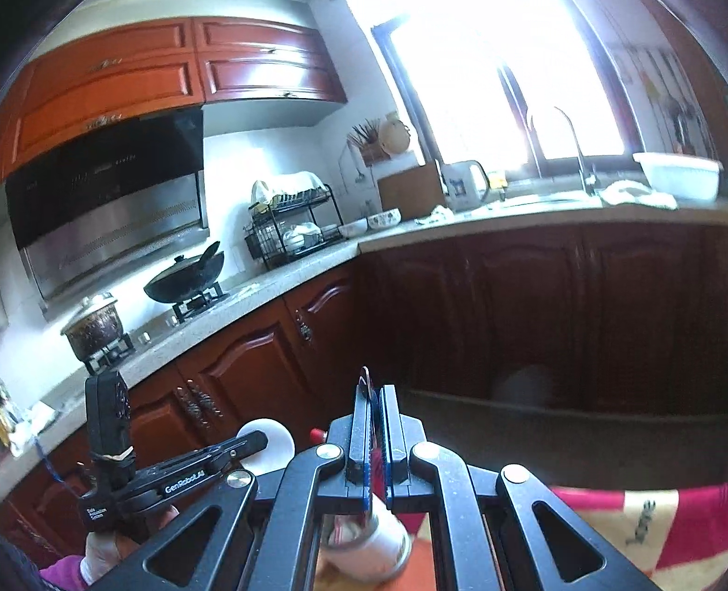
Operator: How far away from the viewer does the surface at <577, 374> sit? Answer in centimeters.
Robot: Approx. 75.0 centimeters
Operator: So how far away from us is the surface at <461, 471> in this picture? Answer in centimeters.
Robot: Approx. 6.5 centimeters
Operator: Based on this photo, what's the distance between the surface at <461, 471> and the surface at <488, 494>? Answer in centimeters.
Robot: Approx. 1.1 centimeters
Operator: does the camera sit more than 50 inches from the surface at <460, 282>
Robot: Nope
